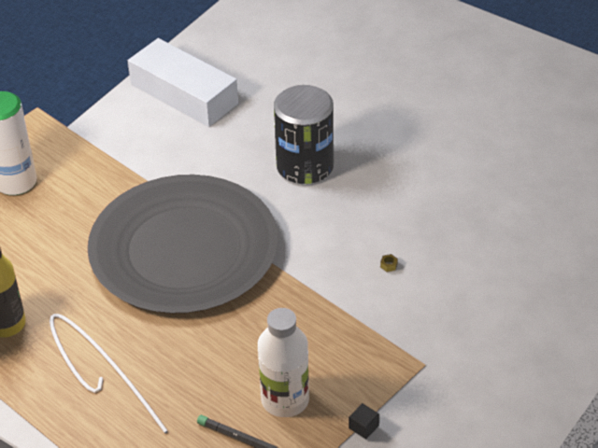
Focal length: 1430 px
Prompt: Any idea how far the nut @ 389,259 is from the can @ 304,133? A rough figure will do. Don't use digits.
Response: Nineteen centimetres.

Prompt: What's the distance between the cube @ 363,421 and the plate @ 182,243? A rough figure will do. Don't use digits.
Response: Thirty-six centimetres.

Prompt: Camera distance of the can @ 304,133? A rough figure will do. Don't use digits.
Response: One hundred seventy-four centimetres.

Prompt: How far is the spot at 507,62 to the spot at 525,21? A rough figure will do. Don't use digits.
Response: One hundred fourteen centimetres.

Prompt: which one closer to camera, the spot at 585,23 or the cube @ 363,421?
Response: The cube @ 363,421.

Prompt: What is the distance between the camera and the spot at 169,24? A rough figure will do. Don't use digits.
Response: Three hundred nine centimetres.

